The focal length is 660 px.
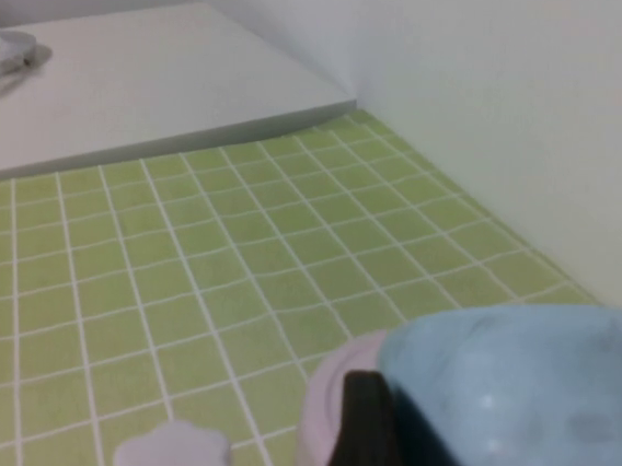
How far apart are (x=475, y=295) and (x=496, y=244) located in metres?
0.079

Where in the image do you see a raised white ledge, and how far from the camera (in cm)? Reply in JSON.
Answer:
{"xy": [113, 86], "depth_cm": 92.7}

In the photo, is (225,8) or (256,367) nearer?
(256,367)

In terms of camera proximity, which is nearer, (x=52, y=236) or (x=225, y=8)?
(x=52, y=236)

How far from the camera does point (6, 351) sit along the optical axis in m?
0.442

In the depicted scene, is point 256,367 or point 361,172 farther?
point 361,172

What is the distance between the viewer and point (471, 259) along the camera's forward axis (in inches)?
20.86

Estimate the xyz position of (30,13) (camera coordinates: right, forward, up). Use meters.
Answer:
(-0.570, 1.340, 0.446)

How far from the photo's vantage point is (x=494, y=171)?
57.8 cm

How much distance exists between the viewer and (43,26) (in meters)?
1.249

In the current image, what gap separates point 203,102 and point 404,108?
290 millimetres

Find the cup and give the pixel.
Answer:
(519,394)

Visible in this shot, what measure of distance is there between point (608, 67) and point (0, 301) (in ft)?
1.495

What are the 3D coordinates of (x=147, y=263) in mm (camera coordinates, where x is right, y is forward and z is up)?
(-134, 537, -25)

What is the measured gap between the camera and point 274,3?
102.0 cm

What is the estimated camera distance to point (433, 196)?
626 mm

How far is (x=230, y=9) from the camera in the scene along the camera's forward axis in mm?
1263

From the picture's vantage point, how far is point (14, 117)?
0.832 metres

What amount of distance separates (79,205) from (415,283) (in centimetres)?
33.2
